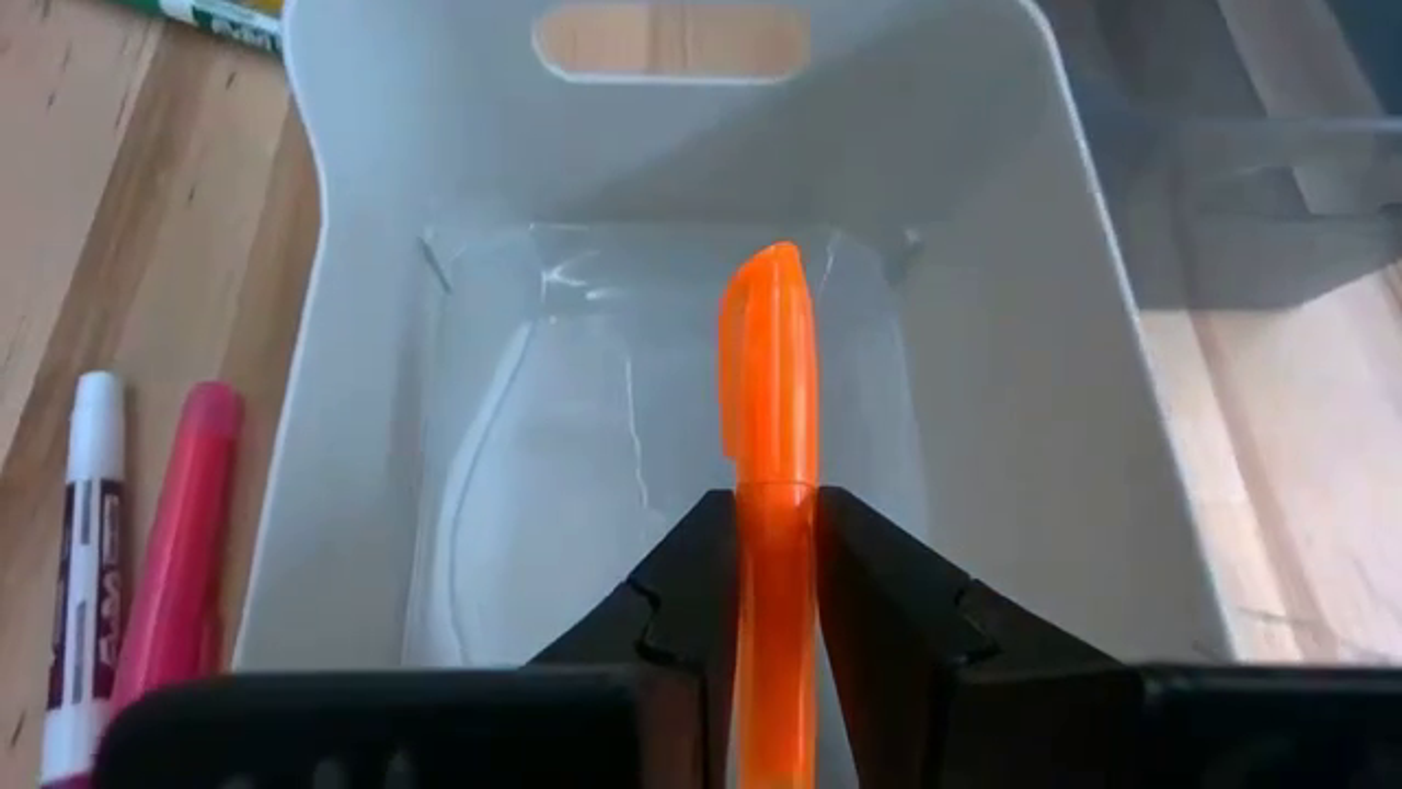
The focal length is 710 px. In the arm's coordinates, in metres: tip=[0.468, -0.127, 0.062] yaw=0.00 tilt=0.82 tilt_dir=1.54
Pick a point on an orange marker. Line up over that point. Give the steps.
Orange marker: pixel (765, 375)
Going straight down, the gripper lands at: (785, 517)
Error right in the image ~ -0.005 m
Error up in the image ~ 0.014 m
Image right, in the arm's axes = (cos(yaw), sin(yaw)) = (cos(0.00), sin(0.00)) = (1.000, 0.000)
Image up, in the arm's axes = (-sin(yaw), cos(yaw)) = (0.000, 1.000)
Move = error right * image right + error up * image up = -0.005 * (1.000, 0.000) + 0.014 * (0.000, 1.000) = (-0.005, 0.014) m
New position = tip + move = (0.468, -0.127) + (-0.005, 0.014) = (0.463, -0.113) m
Length of the move = sqrt((-0.005)**2 + 0.014**2) = 0.015 m
Already lined up (within 0.02 m)? 0.015 < 0.02, so yes
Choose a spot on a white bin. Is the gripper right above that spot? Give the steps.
White bin: pixel (1050, 286)
Going straight down, the gripper lands at: (785, 517)
Error right in the image ~ 0.055 m
Error up in the image ~ 0.049 m
Image right, in the arm's axes = (cos(yaw), sin(yaw)) = (cos(0.00), sin(0.00)) = (1.000, 0.000)
Image up, in the arm's axes = (-sin(yaw), cos(yaw)) = (0.000, 1.000)
Move = error right * image right + error up * image up = 0.055 * (1.000, 0.000) + 0.049 * (0.000, 1.000) = (0.055, 0.049) m
New position = tip + move = (0.468, -0.127) + (0.055, 0.049) = (0.523, -0.078) m
Length of the move = sqrt(0.055**2 + 0.049**2) = 0.074 m
Lined up (within 0.02 m)? 0.074 >= 0.02, so no
